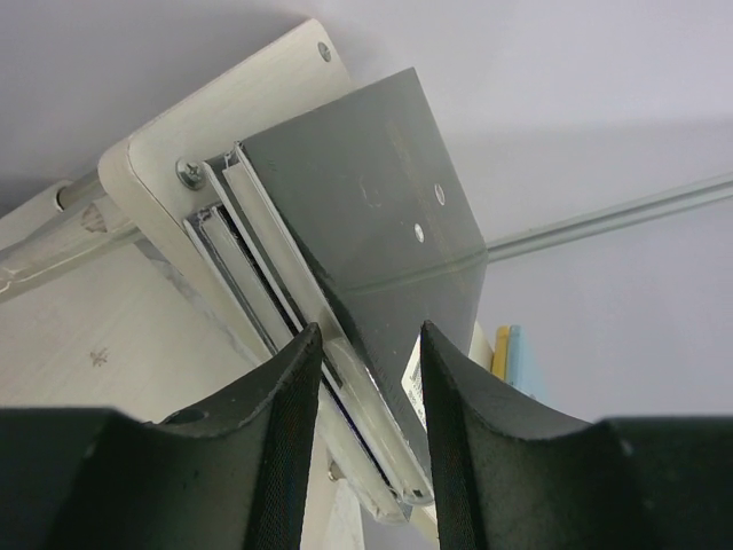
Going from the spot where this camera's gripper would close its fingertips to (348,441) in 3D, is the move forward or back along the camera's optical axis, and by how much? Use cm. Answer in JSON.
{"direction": "forward", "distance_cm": 2.4}

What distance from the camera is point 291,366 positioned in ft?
0.344

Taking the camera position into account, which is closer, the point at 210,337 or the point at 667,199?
the point at 210,337

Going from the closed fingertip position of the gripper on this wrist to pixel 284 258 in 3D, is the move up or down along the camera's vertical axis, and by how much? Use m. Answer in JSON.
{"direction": "up", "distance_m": 0.024}

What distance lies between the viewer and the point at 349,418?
16.7 centimetres

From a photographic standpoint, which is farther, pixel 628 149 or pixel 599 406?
pixel 599 406

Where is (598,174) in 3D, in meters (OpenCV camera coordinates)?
(0.282, -0.127, 0.557)

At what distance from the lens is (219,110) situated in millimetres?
174

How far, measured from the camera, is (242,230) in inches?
5.50

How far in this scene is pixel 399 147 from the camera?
239mm

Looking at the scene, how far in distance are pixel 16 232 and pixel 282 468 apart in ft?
1.280

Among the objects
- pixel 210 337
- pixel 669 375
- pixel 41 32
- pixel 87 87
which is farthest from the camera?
pixel 669 375

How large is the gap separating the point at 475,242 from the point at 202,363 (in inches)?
12.78

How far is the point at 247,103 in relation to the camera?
0.627 ft

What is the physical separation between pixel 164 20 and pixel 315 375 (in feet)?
0.795

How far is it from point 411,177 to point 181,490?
0.703 feet

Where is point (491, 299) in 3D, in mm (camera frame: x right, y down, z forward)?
(201, 39, 758)

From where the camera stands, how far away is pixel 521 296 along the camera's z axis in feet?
2.414

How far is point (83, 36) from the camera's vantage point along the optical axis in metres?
0.259

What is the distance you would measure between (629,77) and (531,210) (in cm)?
27.4

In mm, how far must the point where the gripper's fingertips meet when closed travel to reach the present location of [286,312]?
29

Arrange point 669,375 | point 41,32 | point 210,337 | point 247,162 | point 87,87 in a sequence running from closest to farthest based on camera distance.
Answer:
1. point 247,162
2. point 41,32
3. point 87,87
4. point 210,337
5. point 669,375

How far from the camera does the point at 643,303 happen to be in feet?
2.133

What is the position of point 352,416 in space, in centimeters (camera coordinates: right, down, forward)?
(-0.8, 5.2, 16.6)

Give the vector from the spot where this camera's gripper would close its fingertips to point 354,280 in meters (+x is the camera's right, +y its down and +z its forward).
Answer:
(-0.005, -0.017, 0.017)

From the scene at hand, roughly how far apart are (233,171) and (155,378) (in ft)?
1.191

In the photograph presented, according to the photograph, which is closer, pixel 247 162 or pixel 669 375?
pixel 247 162
